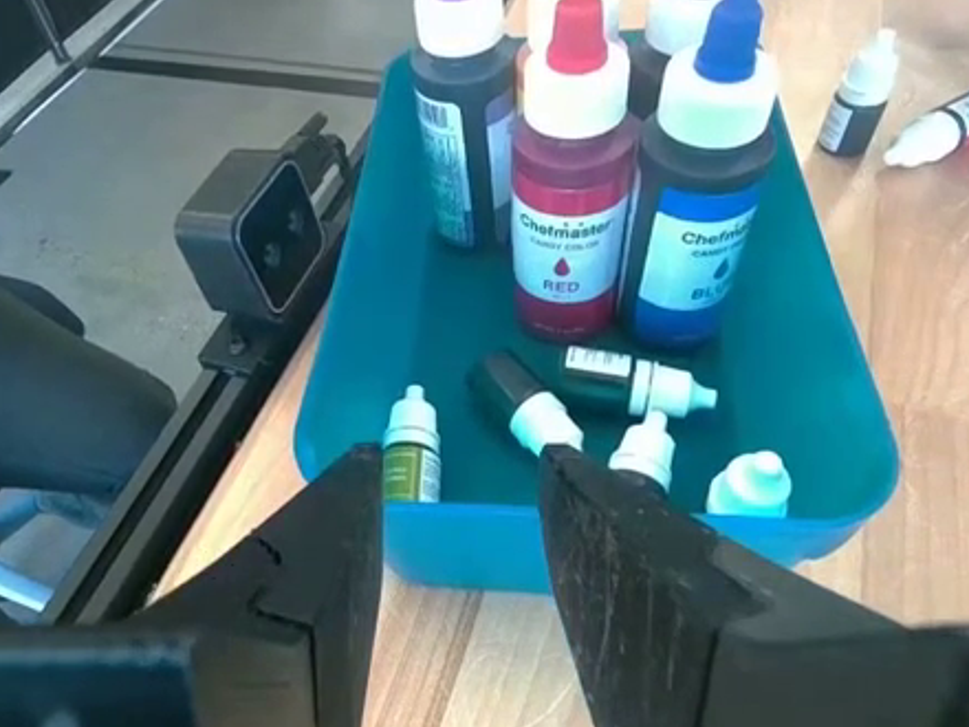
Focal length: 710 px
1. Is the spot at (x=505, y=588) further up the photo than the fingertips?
No.
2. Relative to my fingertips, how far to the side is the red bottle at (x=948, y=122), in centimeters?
Lining my fingers up with the red bottle at (x=948, y=122) takes a sideways move of 19.9 centimeters right.
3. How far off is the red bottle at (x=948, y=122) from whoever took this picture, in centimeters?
Relative to the camera, the red bottle at (x=948, y=122) sits at a depth of 27.0 centimeters.
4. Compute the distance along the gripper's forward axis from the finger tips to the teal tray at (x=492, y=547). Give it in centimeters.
Looking down the gripper's axis, the fingertips are behind the teal tray at (x=492, y=547) by 4.4 centimeters.
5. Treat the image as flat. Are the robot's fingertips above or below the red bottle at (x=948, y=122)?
The robot's fingertips appear below the red bottle at (x=948, y=122) in the image.
